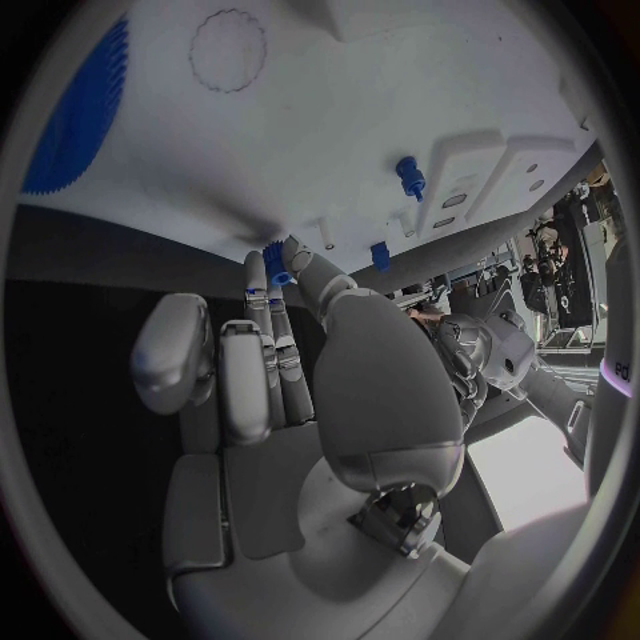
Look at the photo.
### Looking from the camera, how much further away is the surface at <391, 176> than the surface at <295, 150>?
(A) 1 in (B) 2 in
(A) 1 in

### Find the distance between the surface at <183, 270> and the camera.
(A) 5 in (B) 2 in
(A) 5 in

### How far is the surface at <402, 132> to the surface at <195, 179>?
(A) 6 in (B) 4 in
(B) 4 in

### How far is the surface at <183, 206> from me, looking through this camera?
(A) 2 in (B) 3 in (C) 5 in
(B) 3 in

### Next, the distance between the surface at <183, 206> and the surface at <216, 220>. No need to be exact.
1 in

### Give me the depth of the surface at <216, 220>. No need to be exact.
4 in

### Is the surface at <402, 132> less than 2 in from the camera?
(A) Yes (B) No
(B) No

